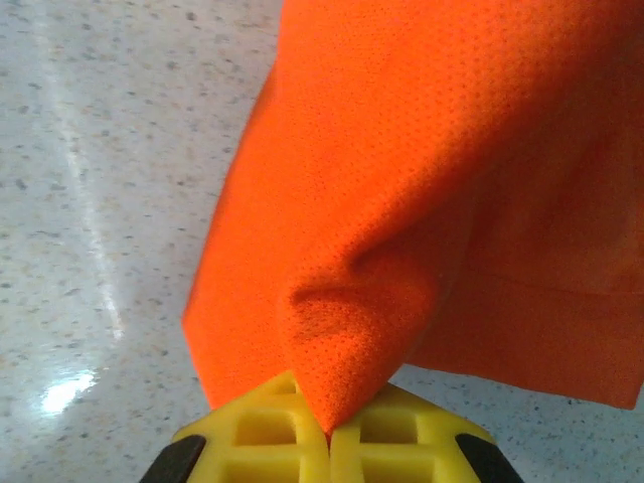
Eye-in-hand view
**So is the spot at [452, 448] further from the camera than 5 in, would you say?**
No

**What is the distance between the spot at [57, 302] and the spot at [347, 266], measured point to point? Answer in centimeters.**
17.2 cm

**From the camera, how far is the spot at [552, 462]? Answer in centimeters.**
22.4 cm

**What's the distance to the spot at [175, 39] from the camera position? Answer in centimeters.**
18.0 cm

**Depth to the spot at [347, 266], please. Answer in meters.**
0.078 m

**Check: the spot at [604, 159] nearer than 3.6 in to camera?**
No

